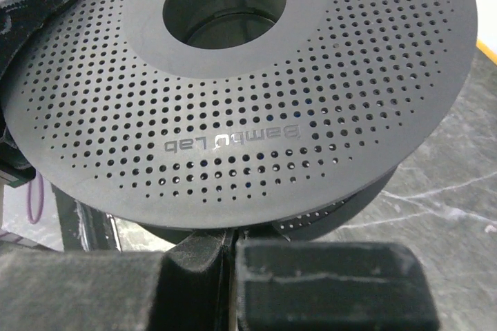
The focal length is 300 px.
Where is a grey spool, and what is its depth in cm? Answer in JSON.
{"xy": [208, 136], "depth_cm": 10.0}
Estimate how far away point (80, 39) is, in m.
0.12
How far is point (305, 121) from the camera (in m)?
0.10
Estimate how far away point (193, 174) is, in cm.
9.5
